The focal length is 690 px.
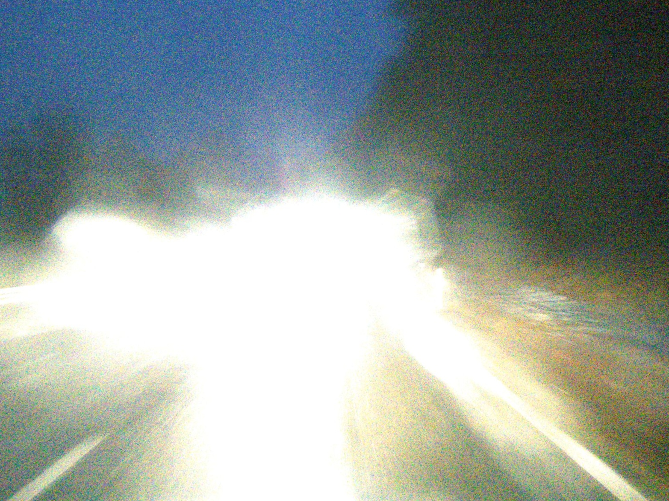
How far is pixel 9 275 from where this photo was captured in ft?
155

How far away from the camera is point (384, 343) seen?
11.5 meters

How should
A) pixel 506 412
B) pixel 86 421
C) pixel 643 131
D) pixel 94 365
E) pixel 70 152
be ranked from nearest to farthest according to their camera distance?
pixel 86 421 → pixel 506 412 → pixel 94 365 → pixel 643 131 → pixel 70 152

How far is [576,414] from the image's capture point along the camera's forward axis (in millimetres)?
5943

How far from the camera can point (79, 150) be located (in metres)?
55.9

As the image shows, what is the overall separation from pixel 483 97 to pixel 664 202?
8.63 metres

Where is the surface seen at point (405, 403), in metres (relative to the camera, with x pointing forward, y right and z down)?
(7.01, 0.73, 1.48)

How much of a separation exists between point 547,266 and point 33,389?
17.5m

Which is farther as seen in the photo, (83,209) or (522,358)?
(83,209)

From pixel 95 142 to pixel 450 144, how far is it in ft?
127

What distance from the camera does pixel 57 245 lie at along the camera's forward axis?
5469 centimetres

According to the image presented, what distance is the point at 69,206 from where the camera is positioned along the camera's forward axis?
55.0 metres

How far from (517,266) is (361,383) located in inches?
639

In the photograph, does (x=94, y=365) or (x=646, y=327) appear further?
(x=646, y=327)

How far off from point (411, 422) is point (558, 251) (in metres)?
15.3

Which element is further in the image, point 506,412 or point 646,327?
point 646,327

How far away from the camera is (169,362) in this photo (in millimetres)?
9365

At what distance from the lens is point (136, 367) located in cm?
890

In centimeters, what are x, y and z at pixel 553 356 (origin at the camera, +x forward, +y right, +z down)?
(948, 303, 140)

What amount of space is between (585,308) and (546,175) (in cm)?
997

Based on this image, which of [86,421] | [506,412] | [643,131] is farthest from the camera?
[643,131]

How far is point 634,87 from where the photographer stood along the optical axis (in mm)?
15693

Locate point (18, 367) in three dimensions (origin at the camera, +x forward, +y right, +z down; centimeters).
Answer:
(889, -404, 143)
